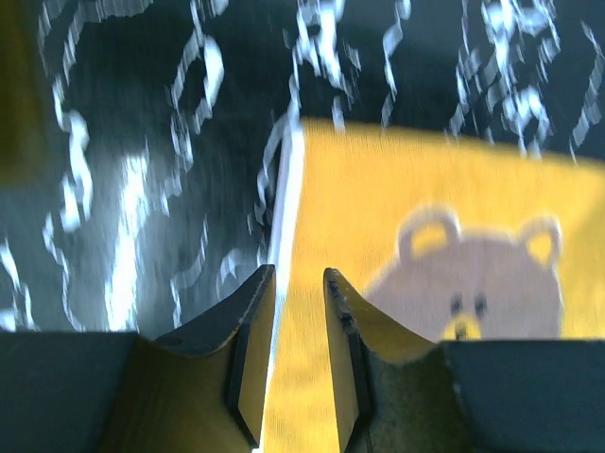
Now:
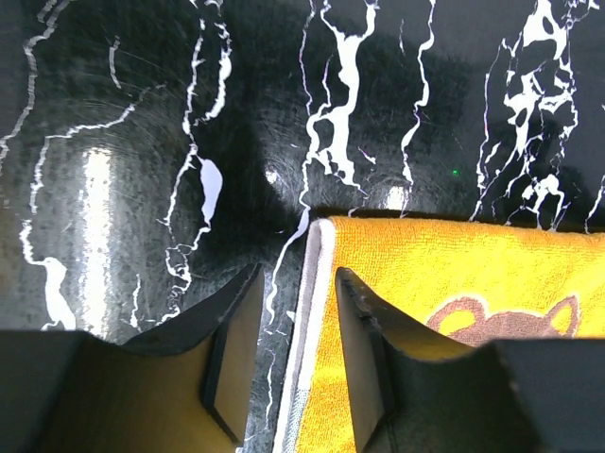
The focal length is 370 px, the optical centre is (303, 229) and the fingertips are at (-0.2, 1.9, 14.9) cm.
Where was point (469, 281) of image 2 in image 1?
[441, 195]
